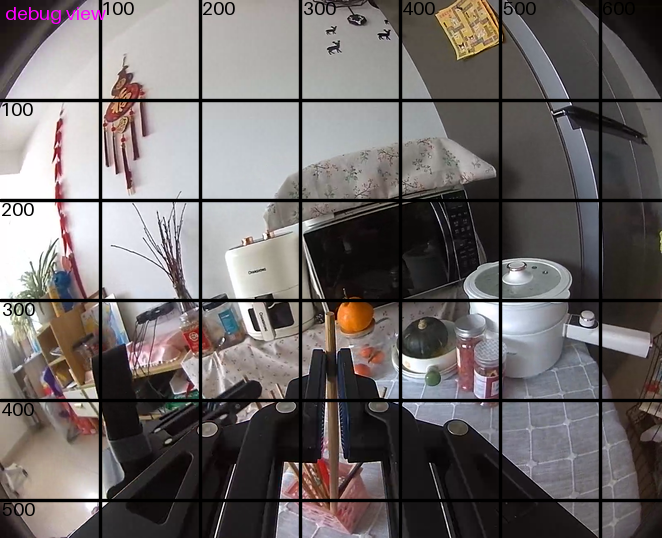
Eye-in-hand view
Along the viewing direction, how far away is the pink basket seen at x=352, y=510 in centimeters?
Around 23.4 centimetres.

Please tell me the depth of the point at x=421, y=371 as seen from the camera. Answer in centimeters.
It's 46.4 centimetres away.

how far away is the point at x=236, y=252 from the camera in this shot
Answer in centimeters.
Maybe 66.5 centimetres.

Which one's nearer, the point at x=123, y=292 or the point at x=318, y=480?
It looks like the point at x=318, y=480 is nearer.

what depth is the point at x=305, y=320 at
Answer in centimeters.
About 73.2 centimetres.

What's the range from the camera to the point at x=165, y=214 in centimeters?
85.1 centimetres.

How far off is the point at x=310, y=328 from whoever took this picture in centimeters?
Around 74.2 centimetres.

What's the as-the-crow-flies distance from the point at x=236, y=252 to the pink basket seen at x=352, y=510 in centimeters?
Roughly 64.8 centimetres.

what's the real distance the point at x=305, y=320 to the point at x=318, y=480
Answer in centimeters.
My estimate is 50.9 centimetres.

